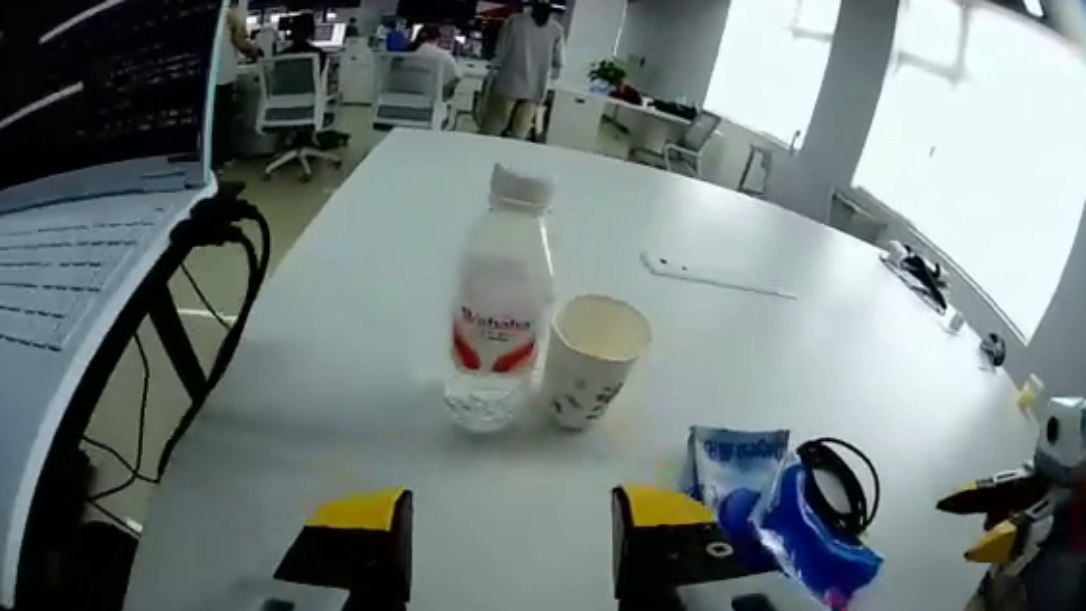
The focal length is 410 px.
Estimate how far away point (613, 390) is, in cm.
25.6
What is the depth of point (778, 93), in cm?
276.5
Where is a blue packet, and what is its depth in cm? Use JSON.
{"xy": [748, 498], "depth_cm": 23.5}
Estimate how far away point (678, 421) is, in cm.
30.9
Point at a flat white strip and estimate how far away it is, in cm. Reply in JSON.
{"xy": [715, 276], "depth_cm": 54.0}
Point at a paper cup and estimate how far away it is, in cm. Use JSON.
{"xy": [590, 361], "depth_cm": 23.4}
